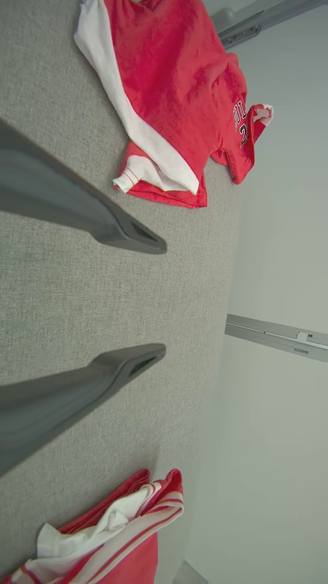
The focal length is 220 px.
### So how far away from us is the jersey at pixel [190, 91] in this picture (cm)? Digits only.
19.0

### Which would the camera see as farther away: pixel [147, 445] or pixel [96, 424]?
pixel [147, 445]

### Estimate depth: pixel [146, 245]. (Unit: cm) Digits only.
9.1

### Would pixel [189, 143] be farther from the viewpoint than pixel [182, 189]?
no

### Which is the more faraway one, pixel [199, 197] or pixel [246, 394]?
pixel [246, 394]

